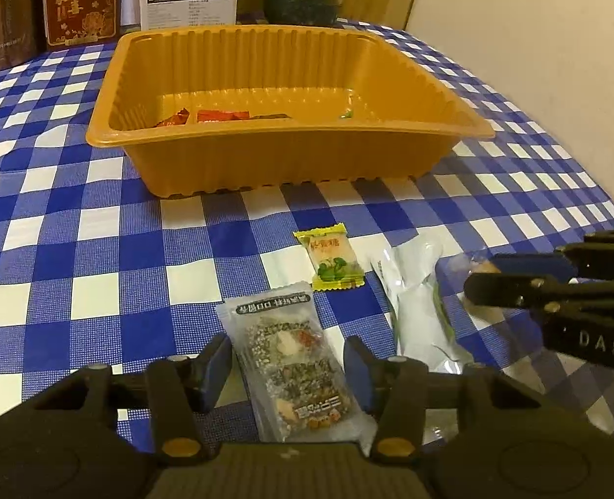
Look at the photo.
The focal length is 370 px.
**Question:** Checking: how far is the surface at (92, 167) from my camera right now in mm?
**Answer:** 237

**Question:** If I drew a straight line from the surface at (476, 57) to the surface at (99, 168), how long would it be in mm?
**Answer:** 633

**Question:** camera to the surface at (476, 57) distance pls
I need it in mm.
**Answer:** 550

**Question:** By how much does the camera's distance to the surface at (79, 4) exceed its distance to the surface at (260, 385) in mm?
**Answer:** 205

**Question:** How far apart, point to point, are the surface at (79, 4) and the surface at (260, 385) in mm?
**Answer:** 535

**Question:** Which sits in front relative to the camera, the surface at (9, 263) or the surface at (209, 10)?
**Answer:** surface at (9, 263)

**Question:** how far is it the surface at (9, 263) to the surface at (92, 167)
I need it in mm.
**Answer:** 101

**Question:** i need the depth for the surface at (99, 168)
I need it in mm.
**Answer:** 236

